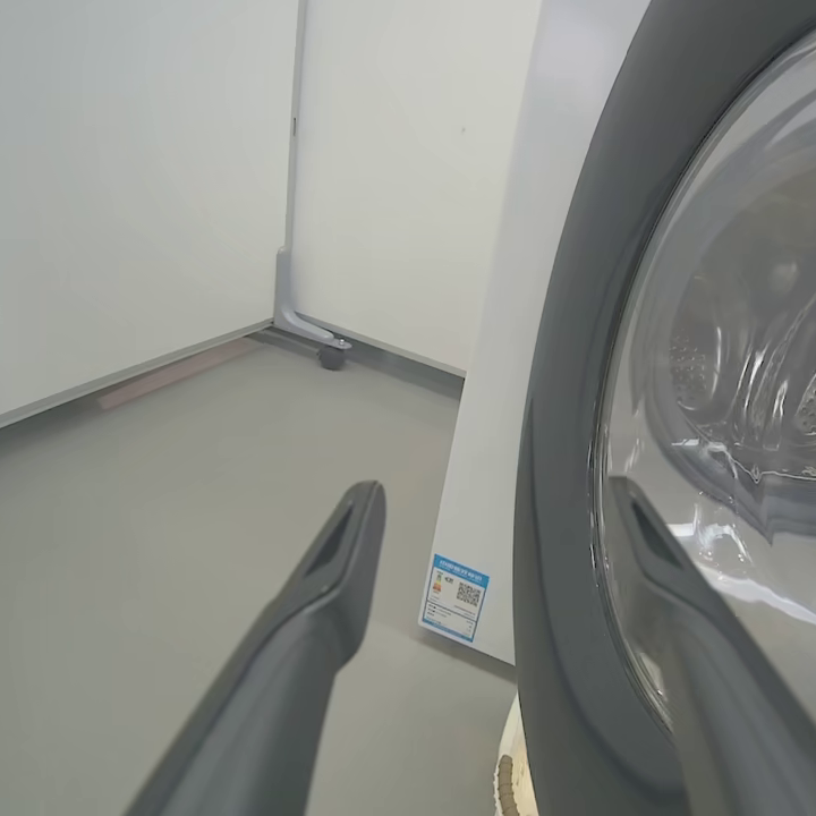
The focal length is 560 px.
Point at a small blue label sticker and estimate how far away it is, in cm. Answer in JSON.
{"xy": [459, 585], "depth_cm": 57.4}
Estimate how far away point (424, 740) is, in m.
0.535
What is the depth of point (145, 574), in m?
0.643
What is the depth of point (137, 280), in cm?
88.0
